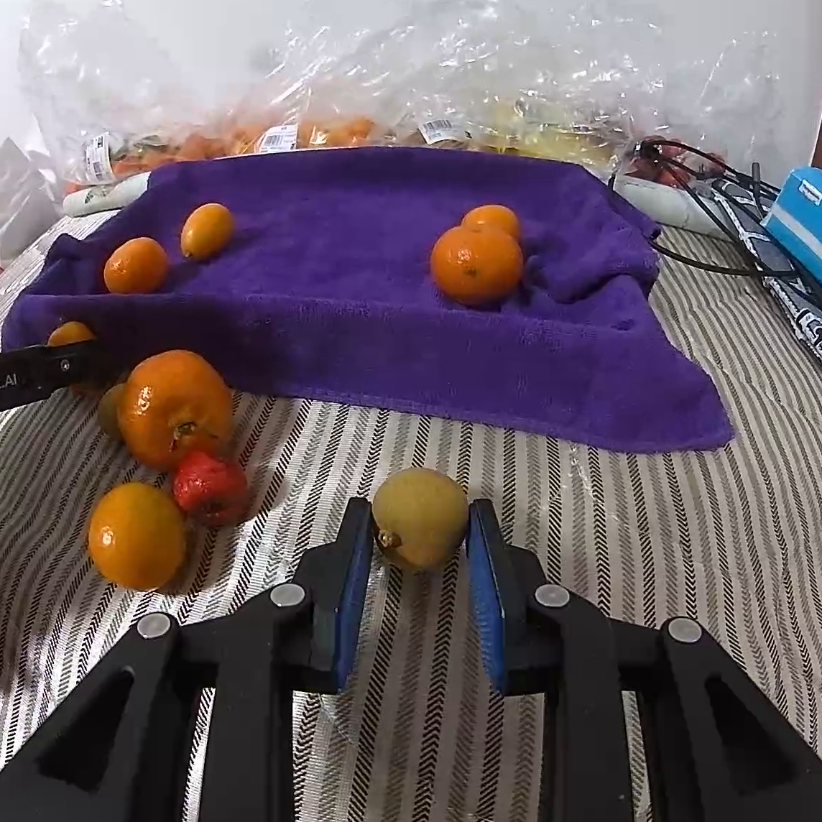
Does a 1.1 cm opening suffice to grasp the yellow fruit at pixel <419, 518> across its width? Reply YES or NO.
NO
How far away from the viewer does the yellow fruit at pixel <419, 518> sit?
about 4.2 in
